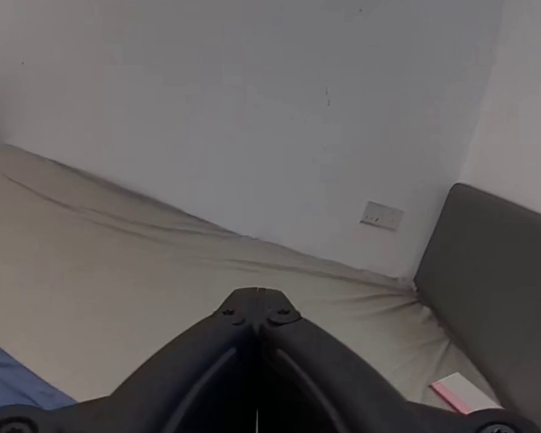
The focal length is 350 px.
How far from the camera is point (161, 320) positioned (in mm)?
782

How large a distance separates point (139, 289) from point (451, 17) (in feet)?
5.140

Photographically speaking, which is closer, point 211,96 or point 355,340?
point 355,340

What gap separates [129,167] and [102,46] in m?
0.536

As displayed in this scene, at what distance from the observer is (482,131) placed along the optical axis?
129.8 centimetres

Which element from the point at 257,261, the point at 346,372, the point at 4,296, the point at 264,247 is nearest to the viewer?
the point at 346,372

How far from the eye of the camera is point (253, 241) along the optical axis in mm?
1421

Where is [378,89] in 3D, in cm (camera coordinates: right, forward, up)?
(44.3, 130.9, 49.9)

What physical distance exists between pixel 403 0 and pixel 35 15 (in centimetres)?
166.4

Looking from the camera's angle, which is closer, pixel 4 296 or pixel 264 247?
pixel 4 296

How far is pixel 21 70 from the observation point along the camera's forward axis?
1246 mm

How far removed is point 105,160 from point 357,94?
1091 mm

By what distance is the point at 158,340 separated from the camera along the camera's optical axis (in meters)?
0.712

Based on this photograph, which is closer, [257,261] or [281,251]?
[257,261]

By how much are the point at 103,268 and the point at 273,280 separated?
0.550 meters

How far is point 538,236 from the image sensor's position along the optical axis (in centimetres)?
83.0

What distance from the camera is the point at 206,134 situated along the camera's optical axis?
4.436ft

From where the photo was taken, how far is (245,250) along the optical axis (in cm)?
131.9

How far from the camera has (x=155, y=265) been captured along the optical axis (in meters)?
0.996

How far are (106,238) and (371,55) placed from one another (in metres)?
1.192

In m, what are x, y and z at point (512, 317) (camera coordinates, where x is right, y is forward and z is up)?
(0.693, 0.850, -0.328)

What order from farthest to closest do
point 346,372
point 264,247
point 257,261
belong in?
1. point 264,247
2. point 257,261
3. point 346,372

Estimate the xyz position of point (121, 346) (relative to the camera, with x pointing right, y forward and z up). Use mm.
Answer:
(-294, 647, -274)
